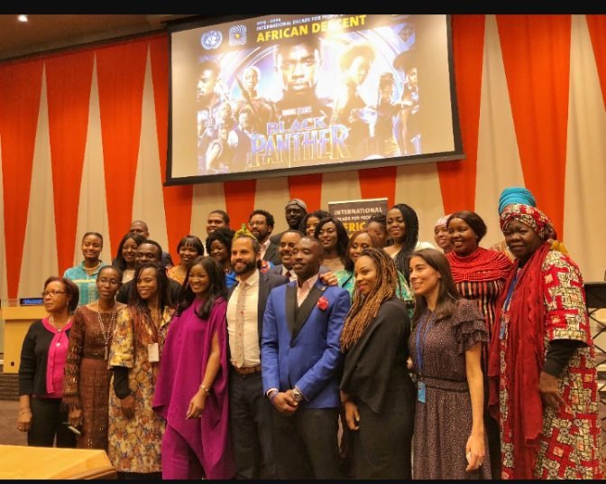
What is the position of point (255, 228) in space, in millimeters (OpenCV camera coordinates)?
(-438, -121, 5023)

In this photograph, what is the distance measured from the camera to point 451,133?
6.46 m

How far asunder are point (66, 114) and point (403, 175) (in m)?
5.73

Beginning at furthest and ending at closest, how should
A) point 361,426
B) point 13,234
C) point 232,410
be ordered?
1. point 13,234
2. point 232,410
3. point 361,426

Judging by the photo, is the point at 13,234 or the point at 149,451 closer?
the point at 149,451

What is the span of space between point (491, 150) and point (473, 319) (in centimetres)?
478

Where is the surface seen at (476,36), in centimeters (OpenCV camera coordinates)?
(216, -256, 676)

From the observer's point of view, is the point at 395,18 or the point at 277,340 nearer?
the point at 277,340

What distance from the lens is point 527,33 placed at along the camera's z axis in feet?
21.6

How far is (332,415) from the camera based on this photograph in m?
2.63

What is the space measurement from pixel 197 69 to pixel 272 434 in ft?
20.0

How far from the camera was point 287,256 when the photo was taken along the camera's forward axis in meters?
3.40

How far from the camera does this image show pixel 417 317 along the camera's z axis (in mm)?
2586

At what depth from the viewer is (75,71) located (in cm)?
894

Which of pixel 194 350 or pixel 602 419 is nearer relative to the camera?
pixel 194 350

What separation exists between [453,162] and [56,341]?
494cm

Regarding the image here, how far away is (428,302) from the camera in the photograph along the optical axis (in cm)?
254

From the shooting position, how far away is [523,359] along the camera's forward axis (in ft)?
7.63

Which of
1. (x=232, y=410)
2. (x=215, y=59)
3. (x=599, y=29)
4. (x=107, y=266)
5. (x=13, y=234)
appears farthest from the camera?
(x=13, y=234)

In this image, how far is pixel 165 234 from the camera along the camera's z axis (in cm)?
814

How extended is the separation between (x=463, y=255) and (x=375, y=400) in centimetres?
95

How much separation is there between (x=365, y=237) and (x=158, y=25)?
20.7 ft

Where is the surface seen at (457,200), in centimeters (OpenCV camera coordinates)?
(190, -50, 667)
